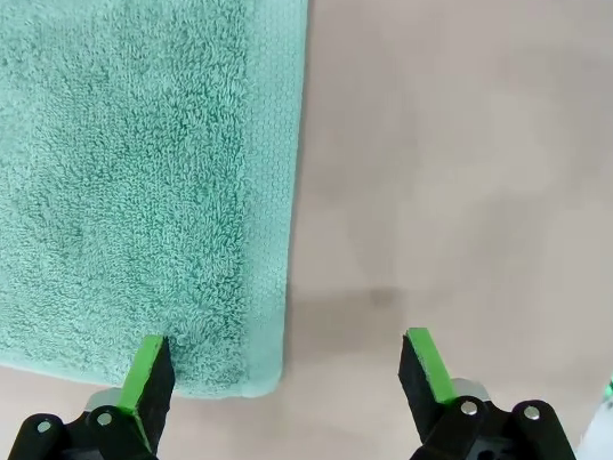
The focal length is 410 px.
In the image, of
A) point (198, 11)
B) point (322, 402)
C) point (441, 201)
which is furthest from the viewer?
point (322, 402)

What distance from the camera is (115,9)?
0.12m

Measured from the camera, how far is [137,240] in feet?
0.47

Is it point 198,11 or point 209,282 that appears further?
point 209,282

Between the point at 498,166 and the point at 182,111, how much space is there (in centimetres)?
11.8

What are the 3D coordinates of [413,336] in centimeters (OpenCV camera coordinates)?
(3.5, 3.5, 12.9)

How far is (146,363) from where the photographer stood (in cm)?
11.6

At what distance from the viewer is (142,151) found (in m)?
0.14

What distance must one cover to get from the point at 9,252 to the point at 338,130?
14.1 centimetres

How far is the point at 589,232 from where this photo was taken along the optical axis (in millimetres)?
158

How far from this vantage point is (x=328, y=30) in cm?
12.8

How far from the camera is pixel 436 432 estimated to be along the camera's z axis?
0.09m

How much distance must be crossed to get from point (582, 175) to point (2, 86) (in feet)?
0.79

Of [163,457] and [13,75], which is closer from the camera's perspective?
[13,75]

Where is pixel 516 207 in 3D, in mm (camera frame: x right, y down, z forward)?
(84, -9, 152)

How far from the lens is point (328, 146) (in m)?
0.14

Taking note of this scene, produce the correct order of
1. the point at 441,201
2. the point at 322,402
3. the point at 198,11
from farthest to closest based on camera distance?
the point at 322,402 > the point at 441,201 > the point at 198,11

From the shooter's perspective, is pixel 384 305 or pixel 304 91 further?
pixel 384 305

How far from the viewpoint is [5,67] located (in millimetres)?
120

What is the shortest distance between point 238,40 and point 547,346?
0.19m

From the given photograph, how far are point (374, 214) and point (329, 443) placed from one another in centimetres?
11.3

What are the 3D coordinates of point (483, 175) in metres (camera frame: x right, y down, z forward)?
(0.067, -0.021, 0.147)

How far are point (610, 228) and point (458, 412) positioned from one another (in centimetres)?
13.2
